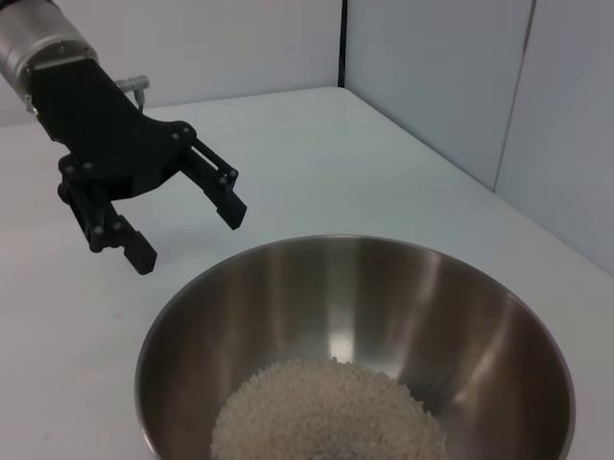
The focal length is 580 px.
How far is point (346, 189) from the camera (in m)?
0.643
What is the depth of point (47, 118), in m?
0.328
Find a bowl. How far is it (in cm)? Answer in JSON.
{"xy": [397, 309], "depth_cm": 39.2}
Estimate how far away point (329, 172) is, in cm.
67.6
